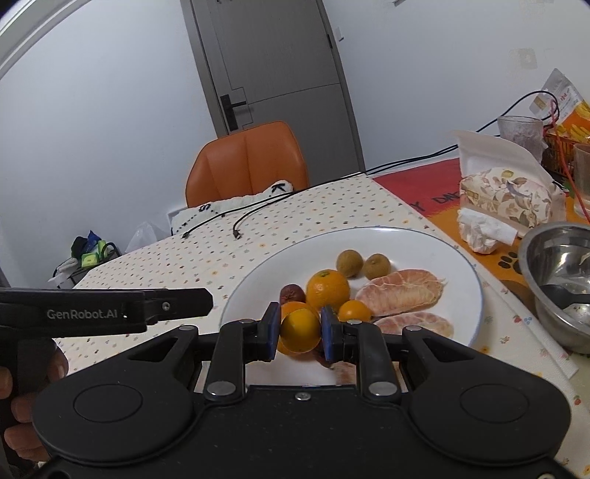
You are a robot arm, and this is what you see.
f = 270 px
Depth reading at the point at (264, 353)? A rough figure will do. 9 cm
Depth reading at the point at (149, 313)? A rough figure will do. 12 cm
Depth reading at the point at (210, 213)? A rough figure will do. 89 cm
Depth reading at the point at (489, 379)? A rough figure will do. 5 cm
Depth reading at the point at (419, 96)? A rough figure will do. 95 cm
